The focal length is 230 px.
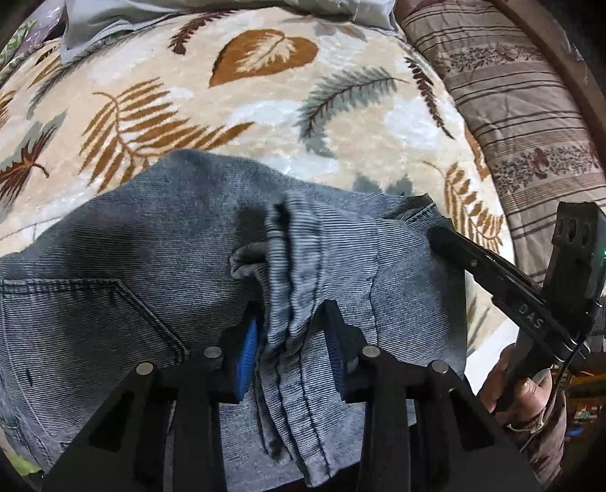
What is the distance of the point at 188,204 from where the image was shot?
12.6 cm

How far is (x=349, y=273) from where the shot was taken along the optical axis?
0.408 feet

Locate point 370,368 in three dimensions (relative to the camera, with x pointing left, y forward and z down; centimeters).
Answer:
(-2.8, 7.0, 4.2)

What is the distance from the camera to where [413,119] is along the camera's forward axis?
0.237 meters

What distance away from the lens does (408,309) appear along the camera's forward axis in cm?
14.0

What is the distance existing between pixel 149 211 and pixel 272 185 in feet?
0.253

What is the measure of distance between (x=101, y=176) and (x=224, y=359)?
167mm

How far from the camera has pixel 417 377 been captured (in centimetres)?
6.3

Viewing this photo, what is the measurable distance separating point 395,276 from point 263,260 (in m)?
0.087

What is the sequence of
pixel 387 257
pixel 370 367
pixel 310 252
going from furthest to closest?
pixel 387 257, pixel 310 252, pixel 370 367

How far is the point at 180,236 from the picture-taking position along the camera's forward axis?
0.125 m

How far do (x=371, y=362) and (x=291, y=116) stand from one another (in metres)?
0.200

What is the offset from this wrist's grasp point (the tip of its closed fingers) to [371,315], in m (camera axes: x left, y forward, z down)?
(-0.051, 0.004, 0.008)

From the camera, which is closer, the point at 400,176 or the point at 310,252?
the point at 310,252

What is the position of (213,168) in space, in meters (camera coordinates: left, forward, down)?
(0.044, 0.122, -0.045)

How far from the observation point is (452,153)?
24.1 centimetres

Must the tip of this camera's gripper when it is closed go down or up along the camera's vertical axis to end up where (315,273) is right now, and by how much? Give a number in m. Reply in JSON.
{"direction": "up", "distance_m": 0.022}

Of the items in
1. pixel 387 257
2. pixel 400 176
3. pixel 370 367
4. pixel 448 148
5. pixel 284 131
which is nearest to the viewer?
pixel 370 367

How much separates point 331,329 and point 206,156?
0.382 ft

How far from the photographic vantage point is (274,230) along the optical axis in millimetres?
105

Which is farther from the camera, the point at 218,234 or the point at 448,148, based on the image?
the point at 448,148

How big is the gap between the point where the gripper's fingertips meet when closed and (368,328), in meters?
0.051

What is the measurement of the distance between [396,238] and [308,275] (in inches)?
2.85

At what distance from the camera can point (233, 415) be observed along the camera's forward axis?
10.9 cm

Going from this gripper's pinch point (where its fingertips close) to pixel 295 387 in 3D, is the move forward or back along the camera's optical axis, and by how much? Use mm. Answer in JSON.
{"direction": "back", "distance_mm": 20}

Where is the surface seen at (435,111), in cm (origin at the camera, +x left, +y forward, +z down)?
(-22.5, 26.4, -21.3)

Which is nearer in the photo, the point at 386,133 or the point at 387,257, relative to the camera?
the point at 387,257
